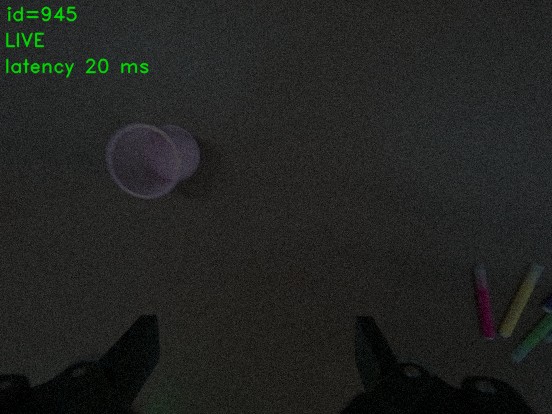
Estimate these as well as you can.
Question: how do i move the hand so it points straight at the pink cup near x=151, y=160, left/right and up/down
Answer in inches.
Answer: Move 6.9 inches left and 4.2 inches up.

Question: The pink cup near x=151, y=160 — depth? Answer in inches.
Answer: It's roughly 19.2 inches from the lens.

